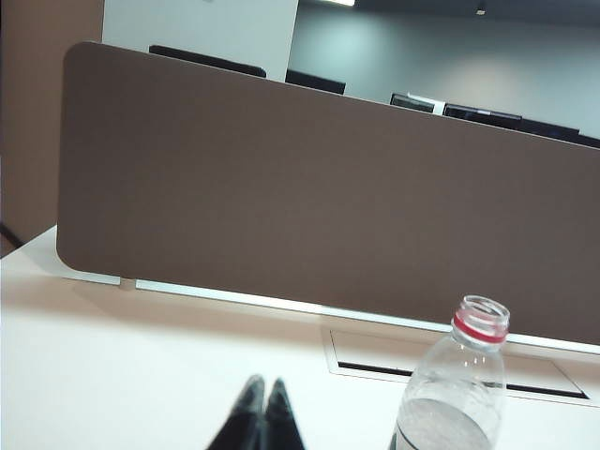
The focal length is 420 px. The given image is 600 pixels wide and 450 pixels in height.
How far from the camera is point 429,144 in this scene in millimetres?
606

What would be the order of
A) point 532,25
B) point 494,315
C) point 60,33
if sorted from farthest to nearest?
1. point 532,25
2. point 60,33
3. point 494,315

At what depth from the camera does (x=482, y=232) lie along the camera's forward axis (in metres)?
0.659

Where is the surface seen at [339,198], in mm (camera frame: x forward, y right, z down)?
(627, 47, -41)

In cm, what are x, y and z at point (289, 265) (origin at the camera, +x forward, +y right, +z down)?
(66.4, -2.9, 6.2)

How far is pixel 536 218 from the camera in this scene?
65.5cm

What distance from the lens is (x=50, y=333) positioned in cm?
52.5

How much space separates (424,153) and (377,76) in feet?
13.753

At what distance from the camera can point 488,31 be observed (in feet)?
13.670

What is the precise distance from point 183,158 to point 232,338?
0.853 ft

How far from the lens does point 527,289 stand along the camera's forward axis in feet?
2.304

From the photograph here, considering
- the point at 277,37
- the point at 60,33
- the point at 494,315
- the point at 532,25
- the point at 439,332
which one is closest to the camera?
the point at 494,315

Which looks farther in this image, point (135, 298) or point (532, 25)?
point (532, 25)

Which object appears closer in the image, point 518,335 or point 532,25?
point 518,335

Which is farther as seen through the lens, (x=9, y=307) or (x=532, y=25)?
(x=532, y=25)

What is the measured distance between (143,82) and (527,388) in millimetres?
680

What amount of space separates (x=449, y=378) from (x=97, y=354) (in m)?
0.415

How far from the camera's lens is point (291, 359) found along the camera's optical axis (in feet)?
1.869

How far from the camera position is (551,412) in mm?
570

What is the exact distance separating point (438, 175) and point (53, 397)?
0.544m

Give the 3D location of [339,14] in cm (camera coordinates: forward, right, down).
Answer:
(446.4, 33.3, -221.1)

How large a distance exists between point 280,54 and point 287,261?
1928mm

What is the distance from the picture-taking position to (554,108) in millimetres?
4183
